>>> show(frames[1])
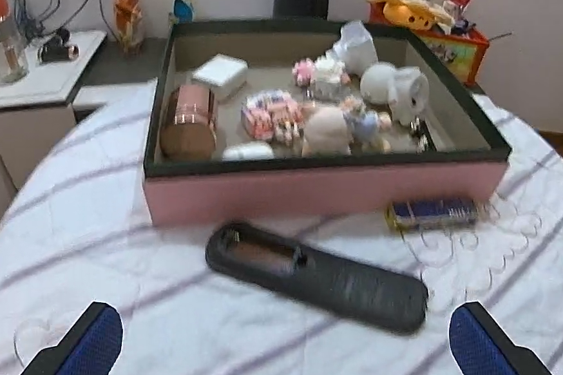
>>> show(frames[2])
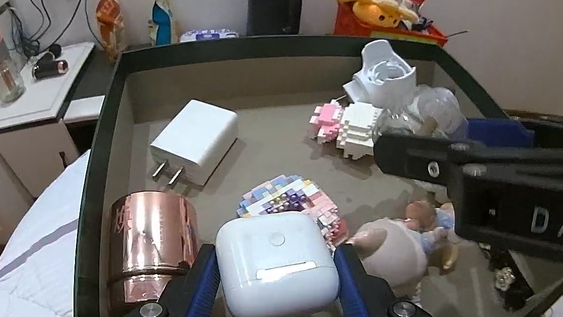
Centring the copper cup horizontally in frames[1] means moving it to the right.
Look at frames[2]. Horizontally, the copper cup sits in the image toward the left.
